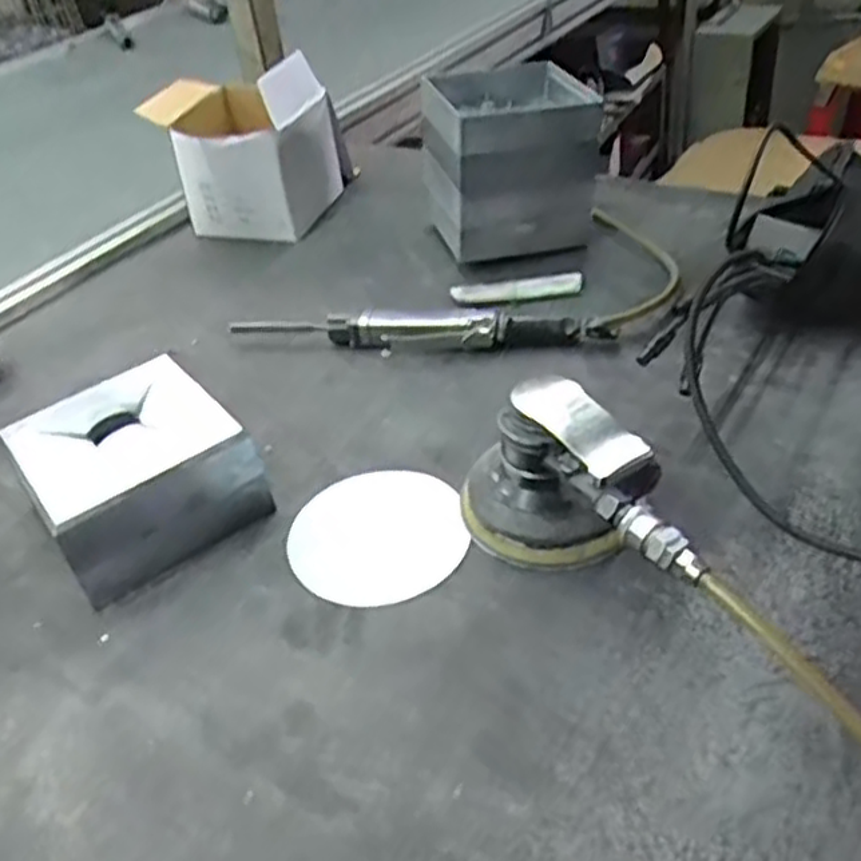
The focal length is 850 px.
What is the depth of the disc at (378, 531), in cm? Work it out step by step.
Edges: (286, 539), (470, 539)
Physical span ≈ 11.9 cm
Span in pixels = 470 - 286 = 184 px
Distance from the camera = focal length × physical span / span in pixels = 850 × 11.9 / 184 = 55.0 cm
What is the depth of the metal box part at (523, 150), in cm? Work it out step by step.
Edges: (511, 66), (511, 258)
Physical span ≈ 19.0 cm
Span in pixels = 258 - 66 = 192 px
Distance from the camera = focal length × physical span / span in pixels = 850 × 19.0 / 192 = 84.1 cm
